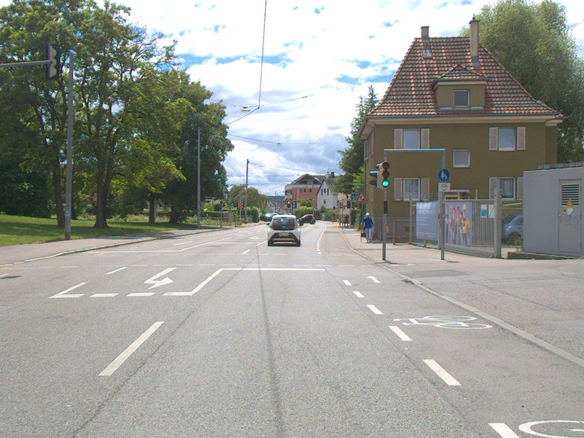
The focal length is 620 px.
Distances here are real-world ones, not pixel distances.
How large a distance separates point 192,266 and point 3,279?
5.50m

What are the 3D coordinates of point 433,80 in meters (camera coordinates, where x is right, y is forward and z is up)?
(8.75, 38.51, 8.17)

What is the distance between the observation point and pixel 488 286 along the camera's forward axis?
13287mm

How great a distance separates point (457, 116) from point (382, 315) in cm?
2819

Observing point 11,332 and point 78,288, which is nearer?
point 11,332

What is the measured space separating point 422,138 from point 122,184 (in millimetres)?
28987

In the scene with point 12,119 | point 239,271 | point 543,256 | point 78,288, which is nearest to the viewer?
point 78,288

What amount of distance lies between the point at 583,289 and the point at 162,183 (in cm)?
4617

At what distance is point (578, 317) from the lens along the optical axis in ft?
30.4

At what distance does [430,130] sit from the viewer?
120 ft

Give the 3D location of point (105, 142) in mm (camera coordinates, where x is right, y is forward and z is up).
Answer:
(-15399, 50701, 6047)

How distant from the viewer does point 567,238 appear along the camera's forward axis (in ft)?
65.3

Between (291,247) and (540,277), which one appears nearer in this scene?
(540,277)

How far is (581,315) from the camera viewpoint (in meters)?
9.49

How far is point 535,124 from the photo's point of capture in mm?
36195

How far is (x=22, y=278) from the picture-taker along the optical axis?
16749mm

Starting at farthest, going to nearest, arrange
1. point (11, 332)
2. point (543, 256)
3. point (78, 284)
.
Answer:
1. point (543, 256)
2. point (78, 284)
3. point (11, 332)

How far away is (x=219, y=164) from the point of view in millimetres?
67823

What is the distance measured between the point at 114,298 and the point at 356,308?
4851 mm

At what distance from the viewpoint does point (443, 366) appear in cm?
652

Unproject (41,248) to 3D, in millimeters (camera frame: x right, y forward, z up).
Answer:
(-12012, 29310, -1324)

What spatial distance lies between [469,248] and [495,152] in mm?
13667

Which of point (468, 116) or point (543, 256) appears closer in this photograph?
point (543, 256)
